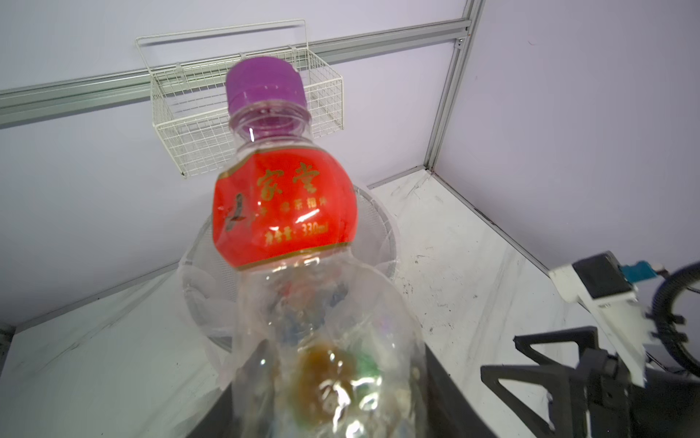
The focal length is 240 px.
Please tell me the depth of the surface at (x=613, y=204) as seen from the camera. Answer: 505mm
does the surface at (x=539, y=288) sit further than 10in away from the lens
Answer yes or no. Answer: yes
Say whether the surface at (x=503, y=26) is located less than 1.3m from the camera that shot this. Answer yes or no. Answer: yes
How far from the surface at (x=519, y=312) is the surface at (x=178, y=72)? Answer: 788mm
